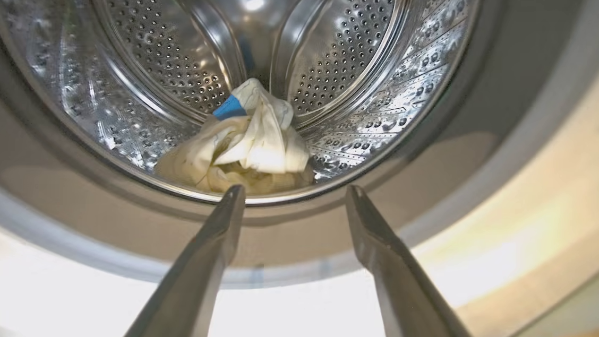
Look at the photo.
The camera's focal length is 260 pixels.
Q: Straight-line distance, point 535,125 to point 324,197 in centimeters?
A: 14.6 cm.
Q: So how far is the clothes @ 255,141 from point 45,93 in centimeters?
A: 17.6 cm.
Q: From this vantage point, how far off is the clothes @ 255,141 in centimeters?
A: 28.9 cm.
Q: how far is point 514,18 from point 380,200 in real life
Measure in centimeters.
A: 12.4 cm.
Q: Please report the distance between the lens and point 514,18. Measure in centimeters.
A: 11.1 cm.
